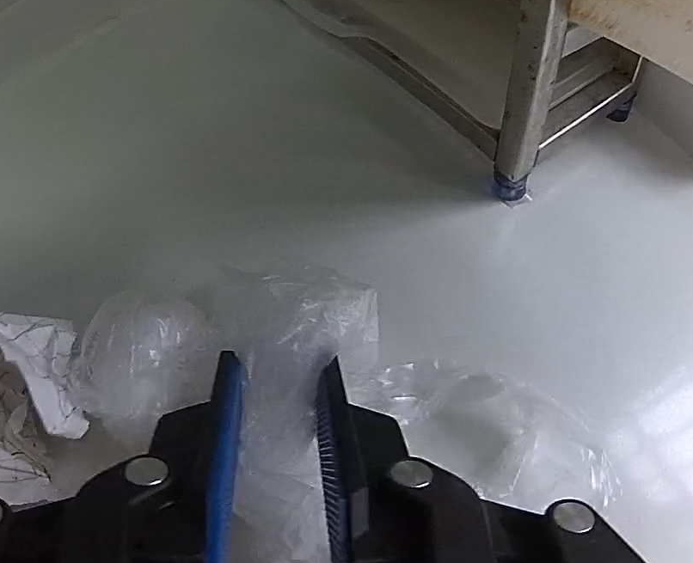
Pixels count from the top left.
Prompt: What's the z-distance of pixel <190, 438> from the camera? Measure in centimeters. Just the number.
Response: 8.9

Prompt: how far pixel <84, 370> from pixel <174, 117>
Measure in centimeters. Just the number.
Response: 12.4

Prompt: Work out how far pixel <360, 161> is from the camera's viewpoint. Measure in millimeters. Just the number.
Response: 183

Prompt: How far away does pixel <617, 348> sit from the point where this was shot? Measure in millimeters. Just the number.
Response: 143

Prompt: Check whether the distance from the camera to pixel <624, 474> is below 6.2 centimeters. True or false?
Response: false

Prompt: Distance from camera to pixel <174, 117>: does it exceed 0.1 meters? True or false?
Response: true

